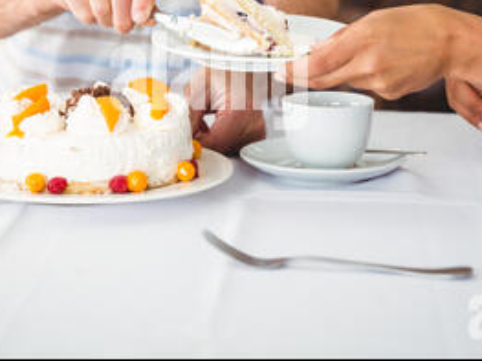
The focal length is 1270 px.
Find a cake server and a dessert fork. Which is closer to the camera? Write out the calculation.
Cake server: at (206, 33), depth ≈ 126.6 cm
Dessert fork: at (334, 262), depth ≈ 101.1 cm
Compare the depths: 101.1 < 126.6
Answer: dessert fork
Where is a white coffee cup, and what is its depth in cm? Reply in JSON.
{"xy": [327, 127], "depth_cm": 122.2}
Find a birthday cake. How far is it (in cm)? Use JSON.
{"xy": [90, 140], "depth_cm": 114.8}
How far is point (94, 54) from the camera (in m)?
1.86
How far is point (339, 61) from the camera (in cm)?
120.3
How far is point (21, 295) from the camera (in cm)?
96.9
